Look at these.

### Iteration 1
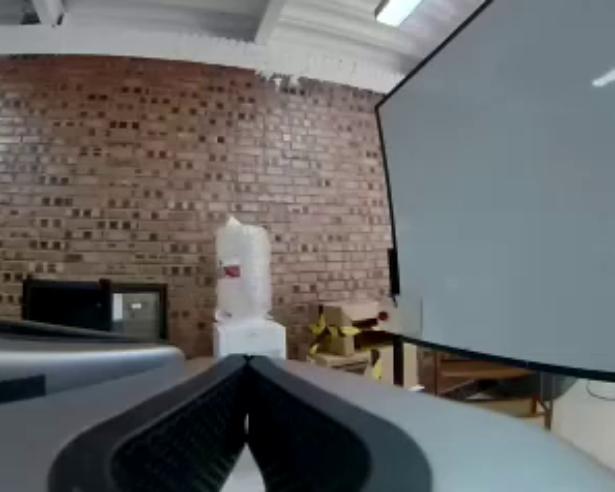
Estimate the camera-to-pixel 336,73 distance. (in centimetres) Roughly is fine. 220
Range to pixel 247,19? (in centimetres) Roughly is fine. 190

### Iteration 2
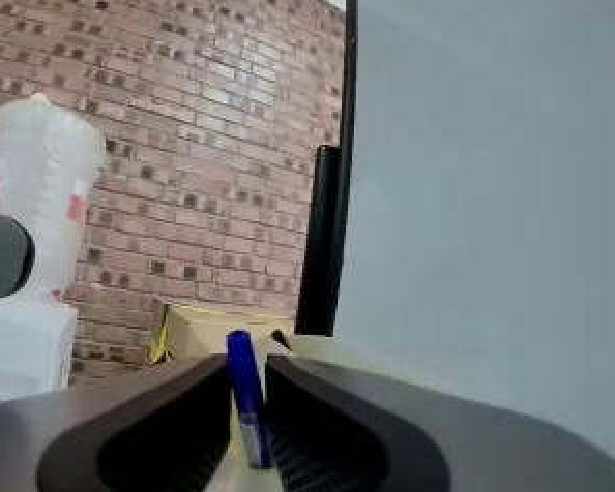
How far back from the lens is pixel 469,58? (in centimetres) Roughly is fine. 17

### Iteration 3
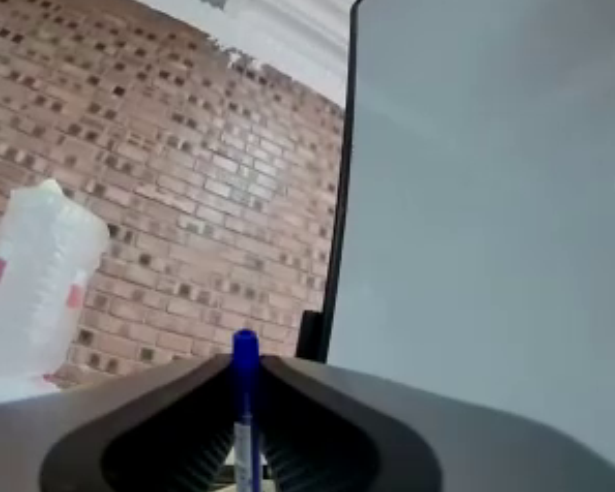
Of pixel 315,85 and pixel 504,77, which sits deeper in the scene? pixel 315,85

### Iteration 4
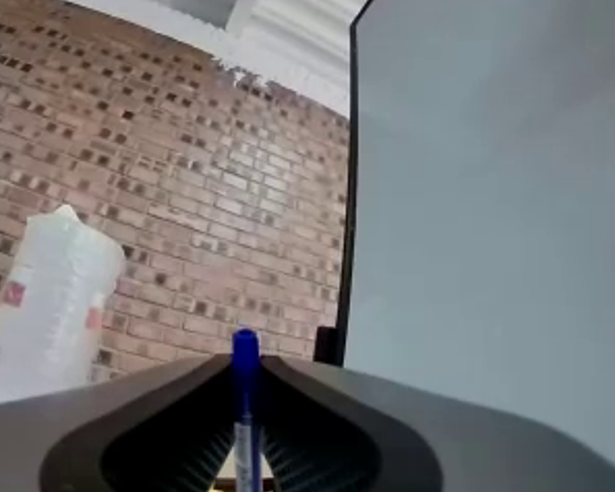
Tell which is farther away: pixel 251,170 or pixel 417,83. pixel 251,170
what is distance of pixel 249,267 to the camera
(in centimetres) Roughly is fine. 121
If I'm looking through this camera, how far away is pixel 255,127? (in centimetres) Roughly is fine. 140
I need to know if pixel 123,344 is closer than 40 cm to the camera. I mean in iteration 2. no

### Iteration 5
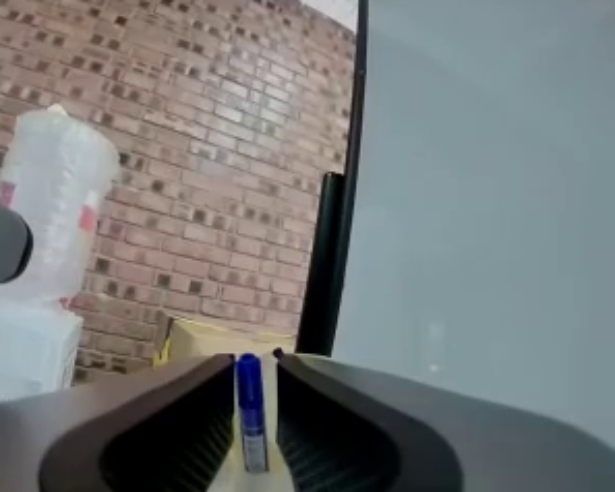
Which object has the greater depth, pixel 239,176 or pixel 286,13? pixel 286,13
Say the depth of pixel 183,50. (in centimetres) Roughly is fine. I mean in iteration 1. 171
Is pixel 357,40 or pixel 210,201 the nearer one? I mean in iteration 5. pixel 357,40
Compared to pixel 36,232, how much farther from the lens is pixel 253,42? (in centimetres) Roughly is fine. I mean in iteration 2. 63
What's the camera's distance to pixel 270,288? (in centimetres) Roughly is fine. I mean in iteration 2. 115
